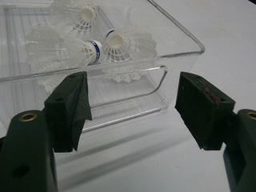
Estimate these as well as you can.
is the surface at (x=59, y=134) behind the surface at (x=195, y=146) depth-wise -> No
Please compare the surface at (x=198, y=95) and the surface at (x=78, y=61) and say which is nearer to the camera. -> The surface at (x=198, y=95)
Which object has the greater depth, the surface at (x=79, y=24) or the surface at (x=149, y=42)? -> The surface at (x=79, y=24)
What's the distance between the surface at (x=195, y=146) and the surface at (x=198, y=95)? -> About 0.097 m
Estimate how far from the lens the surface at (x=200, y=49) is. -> About 0.140 m
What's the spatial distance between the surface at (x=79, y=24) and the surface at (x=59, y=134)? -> About 0.213 m
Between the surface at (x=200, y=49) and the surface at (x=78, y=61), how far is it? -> About 0.111 m
